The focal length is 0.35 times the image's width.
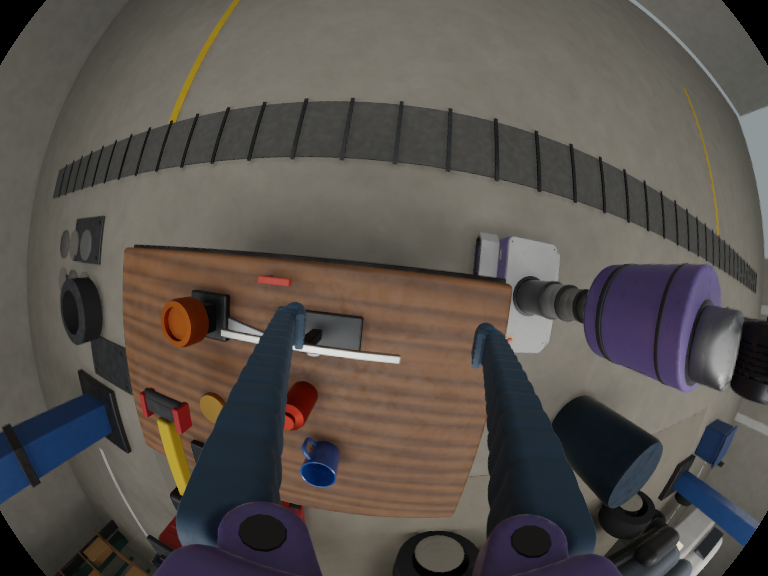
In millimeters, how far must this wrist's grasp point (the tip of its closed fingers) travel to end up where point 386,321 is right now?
299

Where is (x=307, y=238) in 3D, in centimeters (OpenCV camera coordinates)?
(-41.6, -26.9, 139.9)

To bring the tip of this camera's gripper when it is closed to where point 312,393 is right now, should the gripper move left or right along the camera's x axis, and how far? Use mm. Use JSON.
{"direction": "left", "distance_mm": 174}

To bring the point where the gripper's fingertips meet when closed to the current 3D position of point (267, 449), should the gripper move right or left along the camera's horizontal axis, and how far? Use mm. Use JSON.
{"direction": "left", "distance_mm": 41}

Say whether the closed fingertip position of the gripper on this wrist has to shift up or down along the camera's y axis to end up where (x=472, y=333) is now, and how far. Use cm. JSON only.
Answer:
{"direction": "down", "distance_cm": 5.5}

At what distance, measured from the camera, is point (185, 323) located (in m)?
0.46

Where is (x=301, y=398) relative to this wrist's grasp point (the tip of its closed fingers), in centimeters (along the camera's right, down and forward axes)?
(-18.4, 18.6, 22.6)

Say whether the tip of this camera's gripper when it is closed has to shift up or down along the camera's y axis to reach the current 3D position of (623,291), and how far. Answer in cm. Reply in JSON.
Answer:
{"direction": "up", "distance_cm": 4.3}

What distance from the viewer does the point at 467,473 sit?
0.62m

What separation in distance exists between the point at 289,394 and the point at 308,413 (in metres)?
0.06

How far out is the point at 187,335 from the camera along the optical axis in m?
0.45

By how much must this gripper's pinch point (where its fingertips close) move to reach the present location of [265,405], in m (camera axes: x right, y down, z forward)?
(-0.051, -0.007, -0.211)

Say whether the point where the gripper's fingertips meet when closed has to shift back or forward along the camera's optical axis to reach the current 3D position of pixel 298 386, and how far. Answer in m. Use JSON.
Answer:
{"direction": "forward", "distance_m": 0.273}

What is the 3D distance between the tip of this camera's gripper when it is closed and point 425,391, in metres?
0.38

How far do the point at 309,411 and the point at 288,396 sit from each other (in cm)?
5.7

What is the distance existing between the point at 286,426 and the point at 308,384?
14.0cm

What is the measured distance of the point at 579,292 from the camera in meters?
0.75

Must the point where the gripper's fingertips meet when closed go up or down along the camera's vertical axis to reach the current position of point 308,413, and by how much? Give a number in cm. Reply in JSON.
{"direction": "down", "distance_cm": 21.8}

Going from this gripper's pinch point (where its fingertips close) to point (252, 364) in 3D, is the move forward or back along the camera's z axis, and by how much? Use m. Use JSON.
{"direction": "back", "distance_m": 0.176}

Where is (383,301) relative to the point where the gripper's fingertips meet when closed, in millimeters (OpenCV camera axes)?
(-8, -22, 295)
